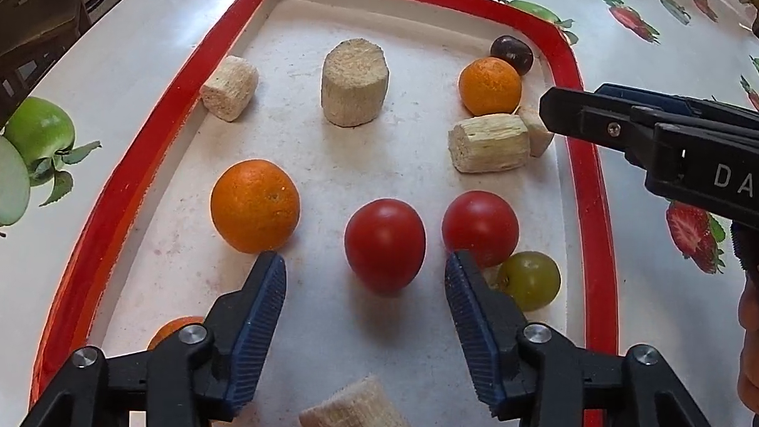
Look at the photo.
To fit around the red tomato at (385, 233), the fingers should spread 3.0 centimeters.
The direct distance between the red-rimmed white tray at (106, 303) and the orange at (252, 202) works out to 7.8 centimeters.
The orange at (252, 202) measures 3.3 centimeters across.
